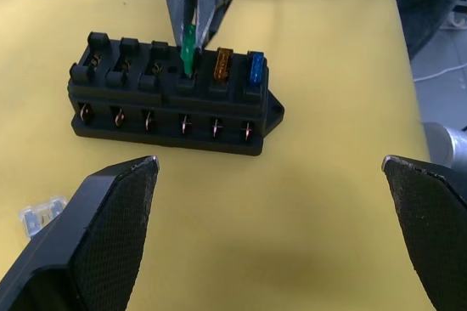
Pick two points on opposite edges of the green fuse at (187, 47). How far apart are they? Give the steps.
Physical span ≈ 2.1 cm
Edge pixels: (185, 74), (190, 25)
Apparent span = √((190 - 185)² + (74 - 25)²) = 49 px
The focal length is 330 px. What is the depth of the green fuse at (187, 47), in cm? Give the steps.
Distance = focal length × physical span / apparent span = 330 × 2.1 / 49 = 14.1 cm
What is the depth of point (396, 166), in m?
0.095
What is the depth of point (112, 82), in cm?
15.0
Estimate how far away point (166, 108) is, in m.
0.154
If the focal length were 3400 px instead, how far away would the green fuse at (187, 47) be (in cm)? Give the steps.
Distance = focal length × physical span / apparent span = 3400 × 2.1 / 49 = 145.7 cm
